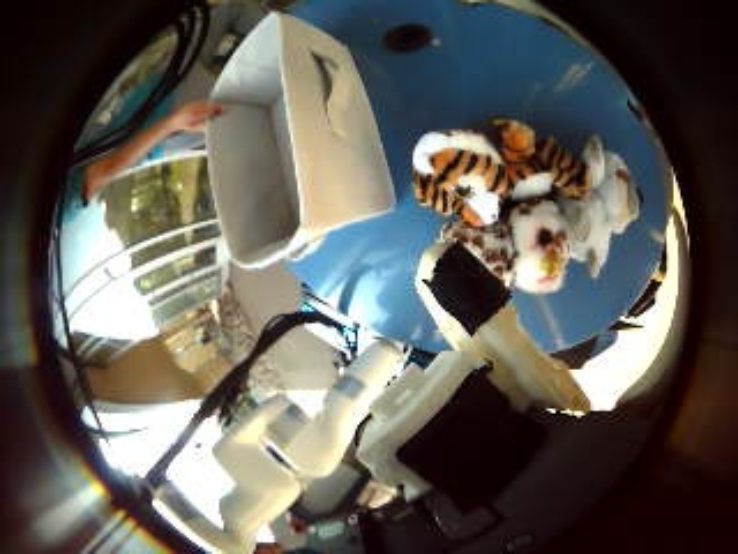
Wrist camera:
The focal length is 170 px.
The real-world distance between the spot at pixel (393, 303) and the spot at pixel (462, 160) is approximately 25 cm.
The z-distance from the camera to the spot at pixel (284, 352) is 295 cm.
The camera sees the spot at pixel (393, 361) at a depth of 38 cm.
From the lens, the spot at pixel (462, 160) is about 11 cm away.
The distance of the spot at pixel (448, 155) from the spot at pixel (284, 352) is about 363 cm.
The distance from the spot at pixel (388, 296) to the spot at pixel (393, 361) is 18 cm.
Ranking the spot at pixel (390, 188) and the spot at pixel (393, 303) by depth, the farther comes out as the spot at pixel (393, 303).
